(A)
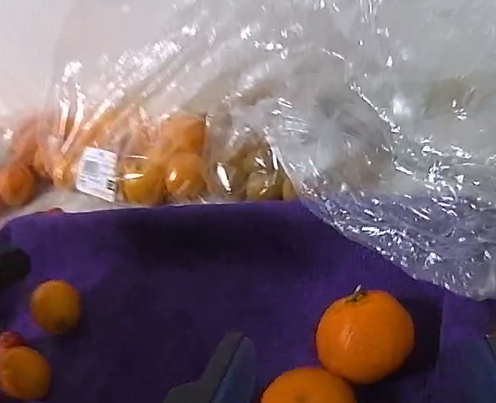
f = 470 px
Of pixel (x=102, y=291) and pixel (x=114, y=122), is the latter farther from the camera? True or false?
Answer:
True
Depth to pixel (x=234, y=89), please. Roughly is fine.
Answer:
330 mm
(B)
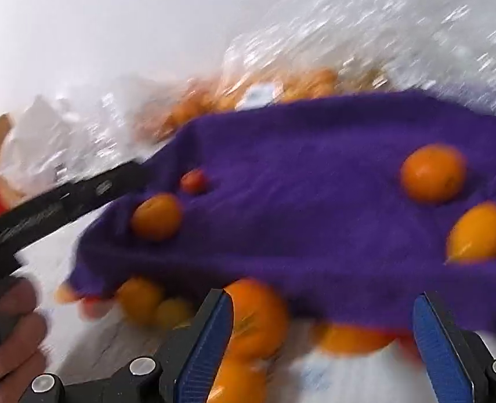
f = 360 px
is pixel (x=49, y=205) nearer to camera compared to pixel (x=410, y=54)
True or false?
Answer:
True
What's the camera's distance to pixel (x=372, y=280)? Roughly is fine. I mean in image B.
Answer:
155 mm
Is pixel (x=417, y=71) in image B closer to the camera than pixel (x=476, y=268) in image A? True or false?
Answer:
False
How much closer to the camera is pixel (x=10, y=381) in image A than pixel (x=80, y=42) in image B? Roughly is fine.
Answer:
379 mm
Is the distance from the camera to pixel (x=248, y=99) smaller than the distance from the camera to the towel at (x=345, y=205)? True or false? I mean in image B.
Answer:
False
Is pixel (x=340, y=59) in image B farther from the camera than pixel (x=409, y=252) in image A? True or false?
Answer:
True
